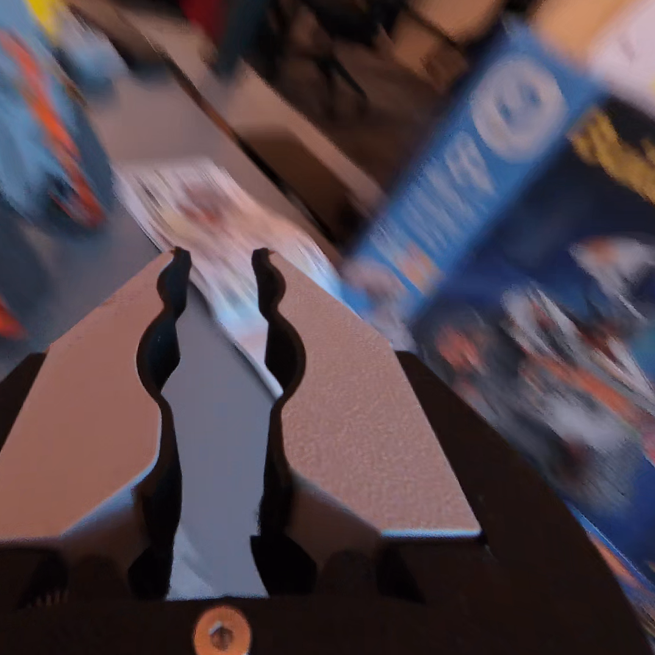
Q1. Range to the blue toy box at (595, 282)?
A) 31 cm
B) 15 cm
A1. A

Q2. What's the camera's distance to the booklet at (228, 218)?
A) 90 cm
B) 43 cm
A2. B

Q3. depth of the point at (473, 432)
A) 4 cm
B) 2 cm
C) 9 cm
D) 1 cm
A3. C

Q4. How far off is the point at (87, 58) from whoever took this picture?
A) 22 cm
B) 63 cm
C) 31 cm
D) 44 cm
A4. D

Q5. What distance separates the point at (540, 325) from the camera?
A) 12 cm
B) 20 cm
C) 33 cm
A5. C

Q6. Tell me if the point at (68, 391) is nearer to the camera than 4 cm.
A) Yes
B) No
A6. B

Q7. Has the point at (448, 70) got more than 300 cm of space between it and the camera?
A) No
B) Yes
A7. B

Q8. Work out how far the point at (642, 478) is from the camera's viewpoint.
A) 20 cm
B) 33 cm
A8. B

